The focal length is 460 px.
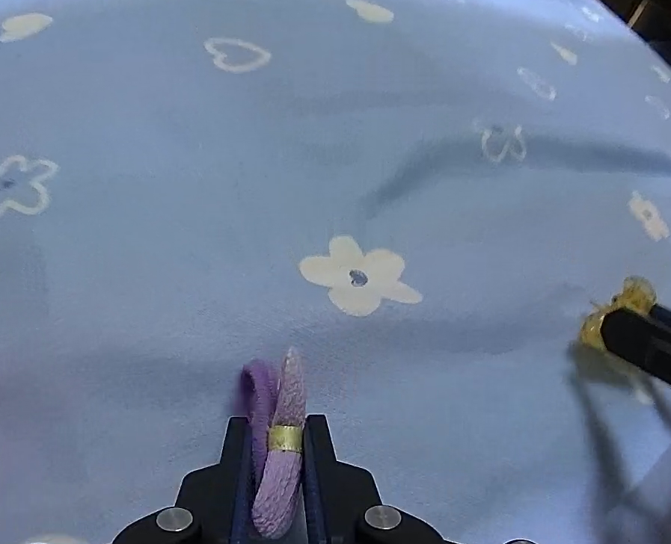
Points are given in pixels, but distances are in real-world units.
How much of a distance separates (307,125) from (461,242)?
0.083 meters

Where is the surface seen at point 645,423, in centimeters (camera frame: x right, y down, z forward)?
(13.8, 6.0, 15.9)

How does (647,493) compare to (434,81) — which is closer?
(647,493)

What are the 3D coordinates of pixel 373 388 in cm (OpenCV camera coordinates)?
(1.2, 3.5, 13.6)

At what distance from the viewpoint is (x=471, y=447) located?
13.4cm

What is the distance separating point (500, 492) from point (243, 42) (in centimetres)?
23.8

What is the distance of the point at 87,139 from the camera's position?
16.1 centimetres

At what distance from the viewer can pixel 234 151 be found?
0.576 ft

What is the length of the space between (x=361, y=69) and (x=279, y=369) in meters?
0.179

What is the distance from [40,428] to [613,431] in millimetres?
201

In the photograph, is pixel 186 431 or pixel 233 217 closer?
pixel 186 431

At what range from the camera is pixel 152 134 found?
0.558 feet

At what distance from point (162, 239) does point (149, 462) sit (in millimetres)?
73

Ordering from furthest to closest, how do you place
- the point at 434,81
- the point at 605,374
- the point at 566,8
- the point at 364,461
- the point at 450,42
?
the point at 566,8 → the point at 450,42 → the point at 434,81 → the point at 605,374 → the point at 364,461

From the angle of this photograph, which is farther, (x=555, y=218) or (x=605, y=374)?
(x=555, y=218)

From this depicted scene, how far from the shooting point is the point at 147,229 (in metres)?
0.145

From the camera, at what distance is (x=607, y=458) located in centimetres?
14.5

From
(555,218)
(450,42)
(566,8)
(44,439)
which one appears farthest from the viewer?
(566,8)

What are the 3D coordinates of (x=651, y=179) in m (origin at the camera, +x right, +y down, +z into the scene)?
(0.242, -0.075, 0.286)

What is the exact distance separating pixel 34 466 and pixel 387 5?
1.157 feet

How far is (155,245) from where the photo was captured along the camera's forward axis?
14.3 centimetres

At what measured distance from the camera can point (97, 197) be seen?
0.482ft

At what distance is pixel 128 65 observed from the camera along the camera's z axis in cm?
19.3
